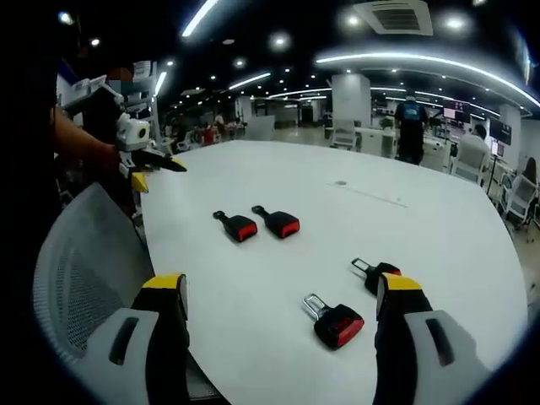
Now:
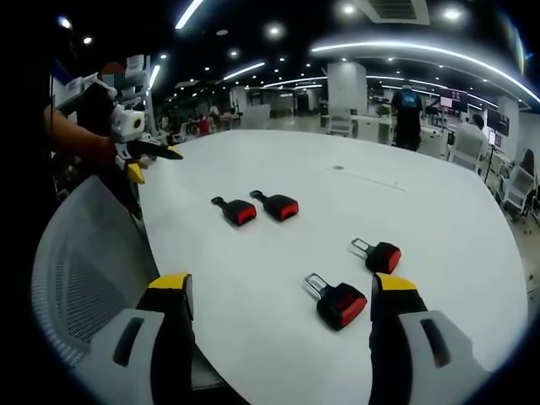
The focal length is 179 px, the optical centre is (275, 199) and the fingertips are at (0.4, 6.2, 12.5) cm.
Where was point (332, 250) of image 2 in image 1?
[331, 269]
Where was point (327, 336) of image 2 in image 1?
[324, 355]
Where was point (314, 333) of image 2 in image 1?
[310, 351]
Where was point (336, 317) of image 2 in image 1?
[333, 337]
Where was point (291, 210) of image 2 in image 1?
[292, 228]
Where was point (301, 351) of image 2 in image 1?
[297, 369]
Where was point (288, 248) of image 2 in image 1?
[288, 267]
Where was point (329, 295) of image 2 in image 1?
[327, 316]
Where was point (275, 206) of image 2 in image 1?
[276, 223]
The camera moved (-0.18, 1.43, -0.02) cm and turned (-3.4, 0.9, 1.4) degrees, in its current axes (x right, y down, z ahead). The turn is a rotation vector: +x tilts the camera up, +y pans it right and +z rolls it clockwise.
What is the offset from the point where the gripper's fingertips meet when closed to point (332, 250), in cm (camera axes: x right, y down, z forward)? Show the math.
Same point in image 1: (331, 269)
Lens distortion: small
Without the rotation = (331, 269) rotated by (3.4, -0.9, -1.4) degrees = (328, 255)
Disparity in y = 255 - 250 = 5 px, too small to triangulate
Depth by eye: about 29.7 cm
Right of the camera: about 10.1 cm
Down from the camera: about 9.0 cm
From the fingertips = (right, down, depth) - fingertips = (10.1, 9.0, 29.7) - (0.4, 6.2, 12.5) = (9.7, 2.8, 17.2) cm
Would closing now pinch that exact spot? no
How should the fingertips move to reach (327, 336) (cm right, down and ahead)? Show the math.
Same point in image 1: (324, 355)
Lens distortion: too large to triangulate
Depth by eye: about 16.3 cm
Right of the camera: about 6.4 cm
Down from the camera: about 16.6 cm
From the fingertips = (right, down, depth) - fingertips = (6.4, 16.6, 16.3) - (0.4, 6.2, 12.5) = (6.0, 10.4, 3.8) cm
Would closing now pinch that exact spot? no
